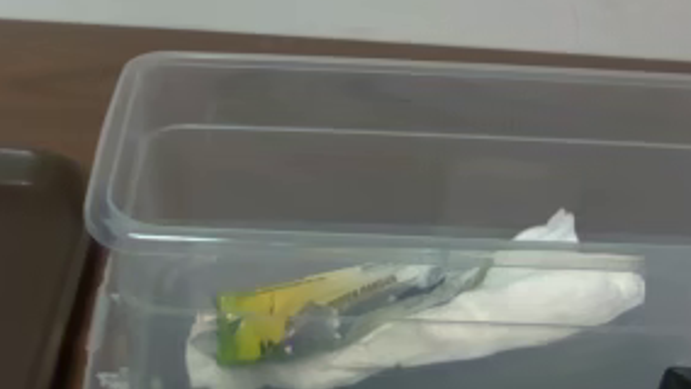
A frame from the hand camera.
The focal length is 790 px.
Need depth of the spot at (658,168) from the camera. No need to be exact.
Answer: Judging by eye, the spot at (658,168) is 39 centimeters from the camera.
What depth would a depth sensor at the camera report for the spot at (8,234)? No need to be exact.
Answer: The photo places the spot at (8,234) at a depth of 37 centimeters.
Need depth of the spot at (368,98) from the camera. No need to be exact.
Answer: From the viewpoint of this photo, the spot at (368,98) is 35 centimeters away.
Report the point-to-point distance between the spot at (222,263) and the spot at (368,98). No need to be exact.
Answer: The Euclidean distance from the spot at (222,263) to the spot at (368,98) measures 14 centimeters.
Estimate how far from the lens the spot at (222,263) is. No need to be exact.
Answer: The distance between the lens and the spot at (222,263) is 23 centimeters.
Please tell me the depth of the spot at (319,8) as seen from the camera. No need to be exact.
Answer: The range from the camera to the spot at (319,8) is 60 centimeters.
